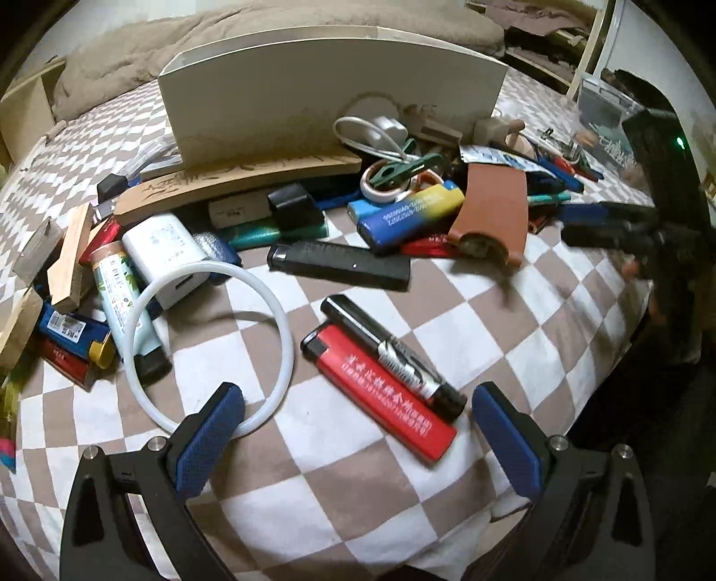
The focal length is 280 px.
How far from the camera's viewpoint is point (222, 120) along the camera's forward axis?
0.420 ft

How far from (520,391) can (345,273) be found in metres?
0.12

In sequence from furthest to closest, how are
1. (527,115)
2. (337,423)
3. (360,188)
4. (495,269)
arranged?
1. (527,115)
2. (360,188)
3. (495,269)
4. (337,423)

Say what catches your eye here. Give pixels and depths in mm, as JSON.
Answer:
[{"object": "checkered bed", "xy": [515, 349], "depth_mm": 134}]

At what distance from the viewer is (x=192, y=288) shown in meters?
0.13

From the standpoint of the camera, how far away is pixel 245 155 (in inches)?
6.13

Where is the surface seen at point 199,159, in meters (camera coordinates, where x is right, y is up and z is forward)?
(-0.103, 0.098, 0.142)

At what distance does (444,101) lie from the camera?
0.18m

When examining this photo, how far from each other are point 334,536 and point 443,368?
9.3 cm

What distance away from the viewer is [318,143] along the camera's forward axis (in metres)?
0.18

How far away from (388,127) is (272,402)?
0.587 feet

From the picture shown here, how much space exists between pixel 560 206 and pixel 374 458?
25.4 cm

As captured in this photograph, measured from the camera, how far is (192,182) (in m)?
0.13

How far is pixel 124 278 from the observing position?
10.5 centimetres

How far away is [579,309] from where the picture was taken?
0.15 metres

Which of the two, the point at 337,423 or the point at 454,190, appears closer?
the point at 337,423

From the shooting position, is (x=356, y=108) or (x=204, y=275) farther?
(x=356, y=108)

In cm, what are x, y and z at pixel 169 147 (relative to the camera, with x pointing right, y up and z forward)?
(-16.1, 13.8, 16.8)
